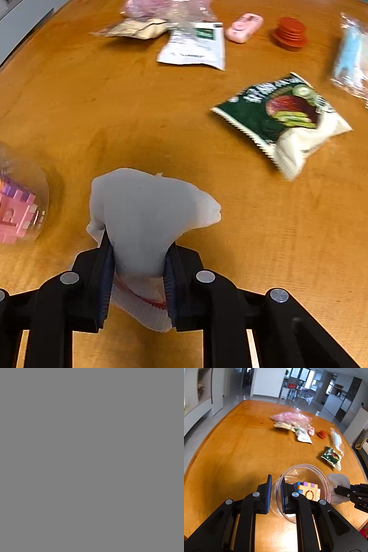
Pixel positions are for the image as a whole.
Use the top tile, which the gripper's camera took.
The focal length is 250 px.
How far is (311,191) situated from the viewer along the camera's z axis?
0.18m

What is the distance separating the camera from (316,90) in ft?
0.73

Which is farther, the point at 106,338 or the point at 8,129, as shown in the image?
the point at 8,129

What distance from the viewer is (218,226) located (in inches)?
6.93

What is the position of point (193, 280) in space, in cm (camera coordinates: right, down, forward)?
(0.4, 3.3, 8.0)

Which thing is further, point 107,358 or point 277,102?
point 277,102

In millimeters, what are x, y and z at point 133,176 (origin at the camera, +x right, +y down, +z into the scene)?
(-24, -4, 116)

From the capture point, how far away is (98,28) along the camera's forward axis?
0.31 m

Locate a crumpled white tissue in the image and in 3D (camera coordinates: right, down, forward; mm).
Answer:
(145, 216), at (-17, 15, 110)

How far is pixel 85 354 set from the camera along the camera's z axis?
140 mm

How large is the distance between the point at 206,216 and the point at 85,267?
0.06m

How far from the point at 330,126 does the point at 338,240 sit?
89mm

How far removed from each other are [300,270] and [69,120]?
25.4cm

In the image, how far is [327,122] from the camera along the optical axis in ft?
0.57

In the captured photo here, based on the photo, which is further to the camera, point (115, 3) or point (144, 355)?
point (115, 3)

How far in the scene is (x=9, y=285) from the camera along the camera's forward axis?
0.532ft

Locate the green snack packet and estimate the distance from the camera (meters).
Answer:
(284, 117), 0.176 meters

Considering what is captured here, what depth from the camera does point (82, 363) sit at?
0.445ft

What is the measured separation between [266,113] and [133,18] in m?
0.21
